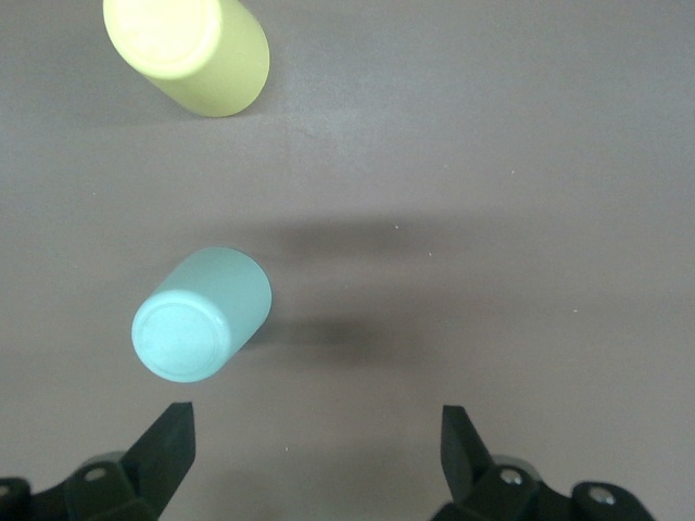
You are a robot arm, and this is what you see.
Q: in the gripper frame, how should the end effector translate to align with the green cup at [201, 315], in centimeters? left by 7.0 cm, up by 2.3 cm
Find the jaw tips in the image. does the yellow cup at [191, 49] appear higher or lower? higher
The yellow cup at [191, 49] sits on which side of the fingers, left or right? left
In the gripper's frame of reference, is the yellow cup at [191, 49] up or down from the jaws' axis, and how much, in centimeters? up by 15.7 cm
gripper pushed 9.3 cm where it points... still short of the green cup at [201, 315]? nope
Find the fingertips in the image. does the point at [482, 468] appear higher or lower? lower
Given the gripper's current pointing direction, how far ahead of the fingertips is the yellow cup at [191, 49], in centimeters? 5.5 cm
